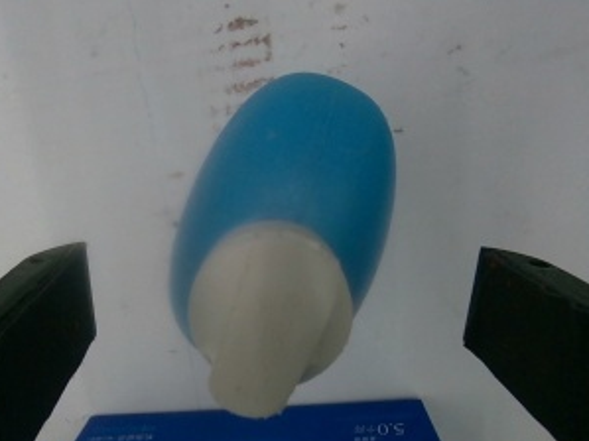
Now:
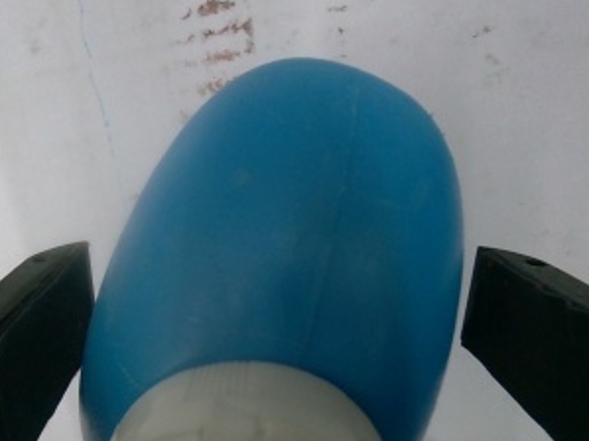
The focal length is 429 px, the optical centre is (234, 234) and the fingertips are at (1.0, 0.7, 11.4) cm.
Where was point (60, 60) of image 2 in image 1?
[114, 62]
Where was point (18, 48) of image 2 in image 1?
[81, 52]
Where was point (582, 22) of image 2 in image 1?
[535, 44]
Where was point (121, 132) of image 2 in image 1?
[161, 122]
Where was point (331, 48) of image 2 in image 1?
[334, 59]
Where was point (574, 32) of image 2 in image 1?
[529, 51]
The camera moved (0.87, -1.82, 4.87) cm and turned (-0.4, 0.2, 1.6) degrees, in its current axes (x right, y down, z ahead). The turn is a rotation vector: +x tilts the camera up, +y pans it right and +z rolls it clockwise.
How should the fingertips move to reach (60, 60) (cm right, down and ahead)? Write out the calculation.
Match in image 1: (114, 62)
Lens distortion: small
With the camera's turn undone = (114, 62) rotated by (0.4, -0.2, -1.6) degrees = (107, 62)
Shift in x = 107 - 60 = 47 px
Pixels from centre = 107 - 234 = -127 px
Depth = (focal length · move right - pixels from centre · move ahead) / shift = (429 · 0.87 - (-127) · 4.87) / 47 = (373.23 - (-618.49)) / 47 = 991.72 / 47 = 21.1 cm
Right of the camera ≈ -8.7 cm
Down from the camera ≈ -8.7 cm
Offset = (right, down, depth) - fingertips = (-8.7, -8.7, 21.1) - (1.0, 0.7, 11.4) = (-9.7, -9.4, 9.7) cm
If I closed now, would that point be between the fingertips? no
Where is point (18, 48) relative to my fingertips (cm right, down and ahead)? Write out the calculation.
Match in image 1: (81, 52)
Lens distortion: small
With the camera's turn undone = (81, 52) rotated by (0.4, -0.2, -1.6) degrees = (74, 53)
Shift in x = 74 - 18 = 56 px
Pixels from centre = 74 - 234 = -160 px
Depth = (focal length · move right - pixels from centre · move ahead) / shift = (429 · 0.87 - (-160) · 4.87) / 56 = (373.23 - (-779.2)) / 56 = 1152.43 / 56 = 20.6 cm
Right of the camera = (x - centre x) · depth / focal length = (18 - 234) · 20.6 / 429 = -10.4 cm
Down from the camera = (y - centre y) · depth / focal length = (48 - 234) · 20.6 / 429 = -8.9 cm
Offset = (right, down, depth) - fingertips = (-10.4, -8.9, 20.6) - (1.0, 0.7, 11.4) = (-11.4, -9.6, 9.2) cm
If I closed now, would that point be between the fingertips? no
